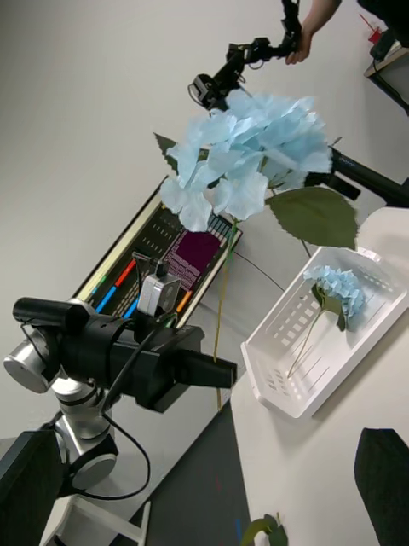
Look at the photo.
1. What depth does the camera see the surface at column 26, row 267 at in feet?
7.7
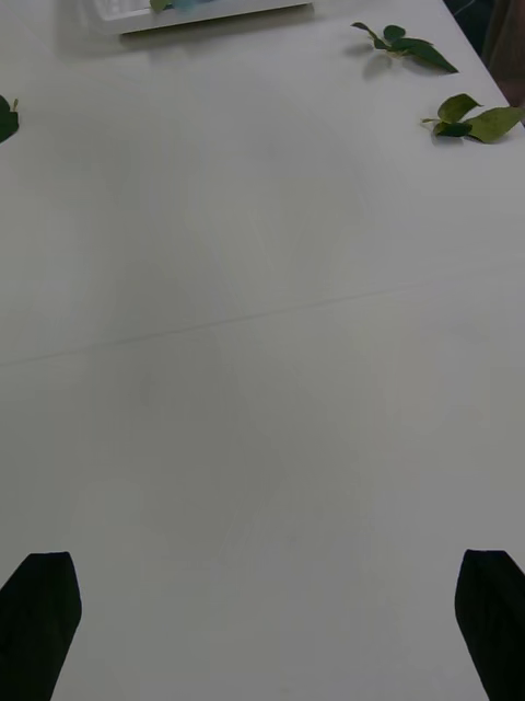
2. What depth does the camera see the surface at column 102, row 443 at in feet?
1.3
